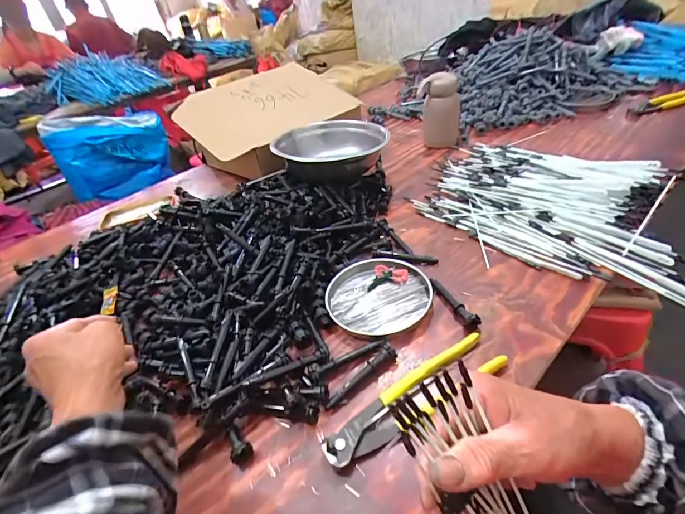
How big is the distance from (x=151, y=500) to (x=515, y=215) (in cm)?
52.6

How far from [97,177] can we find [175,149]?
105.6 centimetres

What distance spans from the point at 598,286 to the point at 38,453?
545 mm

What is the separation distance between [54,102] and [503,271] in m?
2.05

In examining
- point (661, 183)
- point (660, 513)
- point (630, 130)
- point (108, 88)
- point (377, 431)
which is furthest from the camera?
point (108, 88)

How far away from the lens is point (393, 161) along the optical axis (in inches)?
31.19

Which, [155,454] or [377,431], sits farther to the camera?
[377,431]

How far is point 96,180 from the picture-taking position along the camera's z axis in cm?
157.9

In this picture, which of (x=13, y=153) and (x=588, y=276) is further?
(x=13, y=153)

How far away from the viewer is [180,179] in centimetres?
90.1

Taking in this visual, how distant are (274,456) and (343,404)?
82 mm

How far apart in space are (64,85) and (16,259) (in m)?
1.40

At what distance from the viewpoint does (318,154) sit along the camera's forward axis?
77.5 cm

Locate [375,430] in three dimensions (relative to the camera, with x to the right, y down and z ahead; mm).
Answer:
(32, 165, 346)

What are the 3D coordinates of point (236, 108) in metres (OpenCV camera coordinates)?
(-0.253, -0.355, 0.866)

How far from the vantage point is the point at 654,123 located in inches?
29.10

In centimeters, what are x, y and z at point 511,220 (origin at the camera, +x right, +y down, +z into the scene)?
(24.7, -5.3, 53.0)

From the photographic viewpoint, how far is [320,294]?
0.48m

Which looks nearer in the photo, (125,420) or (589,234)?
(125,420)

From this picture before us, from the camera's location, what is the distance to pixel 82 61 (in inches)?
67.24

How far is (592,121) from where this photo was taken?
78.7cm

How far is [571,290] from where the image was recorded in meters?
0.45

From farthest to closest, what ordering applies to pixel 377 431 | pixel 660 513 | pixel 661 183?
pixel 661 183 → pixel 377 431 → pixel 660 513
